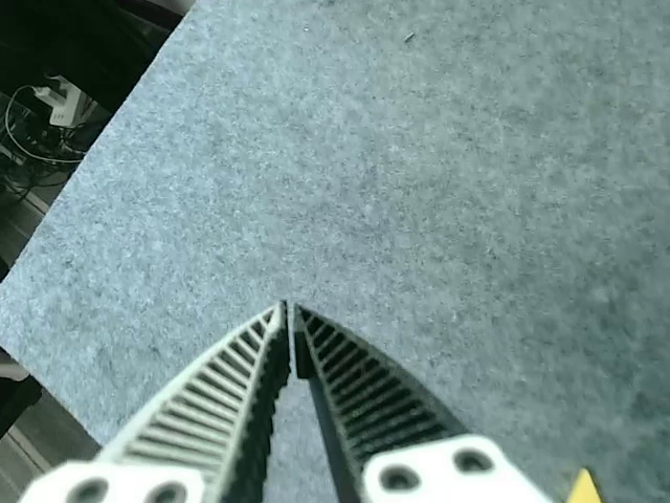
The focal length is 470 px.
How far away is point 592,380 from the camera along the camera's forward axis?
0.872ft

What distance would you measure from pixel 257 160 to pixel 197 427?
0.283 metres

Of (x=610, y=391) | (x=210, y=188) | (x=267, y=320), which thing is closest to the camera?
(x=267, y=320)

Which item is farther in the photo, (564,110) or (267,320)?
(564,110)

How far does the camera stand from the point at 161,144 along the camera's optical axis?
1.218ft

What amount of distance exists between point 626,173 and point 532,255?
7.3 cm

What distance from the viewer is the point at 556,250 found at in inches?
10.99

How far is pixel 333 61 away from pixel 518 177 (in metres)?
0.156

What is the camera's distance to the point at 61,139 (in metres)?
1.234

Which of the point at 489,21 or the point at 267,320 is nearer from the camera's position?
the point at 267,320

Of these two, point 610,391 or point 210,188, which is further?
point 210,188

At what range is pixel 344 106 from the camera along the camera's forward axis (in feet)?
1.110

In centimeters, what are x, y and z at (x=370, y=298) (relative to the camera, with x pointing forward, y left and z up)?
(30.3, -2.9, -3.3)

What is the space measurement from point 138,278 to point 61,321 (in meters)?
0.072

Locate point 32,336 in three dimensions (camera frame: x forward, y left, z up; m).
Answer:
(0.372, 0.227, -0.070)

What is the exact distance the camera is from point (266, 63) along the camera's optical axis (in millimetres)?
363

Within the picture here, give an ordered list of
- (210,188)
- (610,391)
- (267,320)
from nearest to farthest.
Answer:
(267,320), (610,391), (210,188)

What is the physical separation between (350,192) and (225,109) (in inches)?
4.78

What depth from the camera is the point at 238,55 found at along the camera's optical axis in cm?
36.9

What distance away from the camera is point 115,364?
353 mm

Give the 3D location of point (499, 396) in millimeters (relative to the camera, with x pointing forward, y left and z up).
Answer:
(272, -100, -85)

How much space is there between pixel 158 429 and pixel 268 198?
0.878ft

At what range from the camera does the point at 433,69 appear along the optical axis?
321 mm
